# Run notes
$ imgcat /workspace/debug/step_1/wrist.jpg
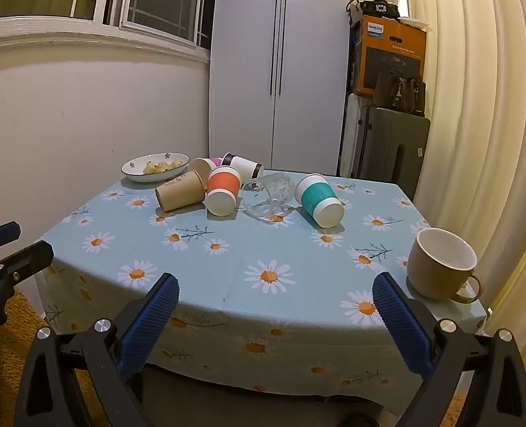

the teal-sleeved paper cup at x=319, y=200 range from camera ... 41 centimeters.
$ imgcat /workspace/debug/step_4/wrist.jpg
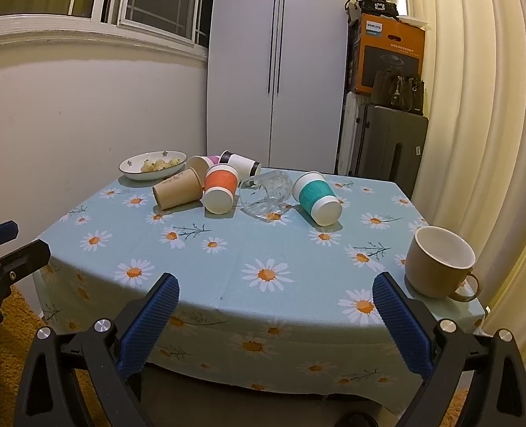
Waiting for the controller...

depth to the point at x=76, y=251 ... 32 centimeters.
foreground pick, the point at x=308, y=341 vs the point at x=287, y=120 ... The point at x=308, y=341.
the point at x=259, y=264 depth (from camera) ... 33 centimeters.
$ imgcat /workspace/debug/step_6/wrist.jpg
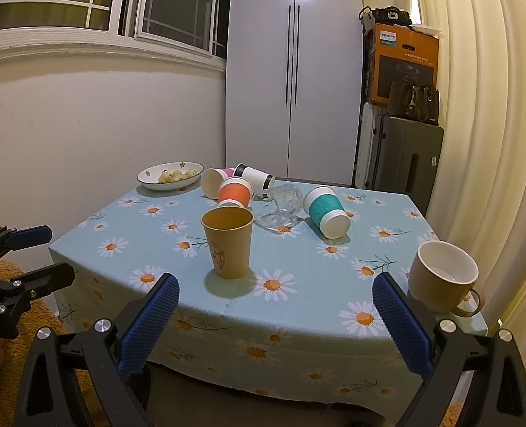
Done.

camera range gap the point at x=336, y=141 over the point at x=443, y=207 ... 59 centimeters.
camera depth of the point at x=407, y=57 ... 102 centimeters.
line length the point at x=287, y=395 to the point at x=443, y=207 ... 125 centimeters.
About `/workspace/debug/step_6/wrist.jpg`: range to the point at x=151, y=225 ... 47 centimeters.
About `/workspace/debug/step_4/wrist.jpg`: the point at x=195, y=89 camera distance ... 151 centimeters.
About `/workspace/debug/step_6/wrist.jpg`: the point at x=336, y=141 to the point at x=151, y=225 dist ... 151 centimeters.
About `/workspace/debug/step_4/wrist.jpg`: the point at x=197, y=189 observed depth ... 46 centimeters.
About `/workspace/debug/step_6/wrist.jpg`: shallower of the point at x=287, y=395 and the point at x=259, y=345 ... The point at x=259, y=345.
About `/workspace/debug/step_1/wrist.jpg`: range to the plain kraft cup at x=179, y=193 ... 45 centimeters.
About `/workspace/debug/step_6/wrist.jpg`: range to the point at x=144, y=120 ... 97 centimeters.
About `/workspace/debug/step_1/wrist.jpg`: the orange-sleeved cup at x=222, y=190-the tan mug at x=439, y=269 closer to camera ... The tan mug.
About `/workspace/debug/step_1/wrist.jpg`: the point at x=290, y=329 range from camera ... 25 centimeters.
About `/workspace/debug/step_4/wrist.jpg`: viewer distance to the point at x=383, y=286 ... 10 centimeters.
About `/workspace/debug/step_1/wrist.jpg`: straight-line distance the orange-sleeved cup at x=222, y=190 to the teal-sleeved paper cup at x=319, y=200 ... 17 centimeters.
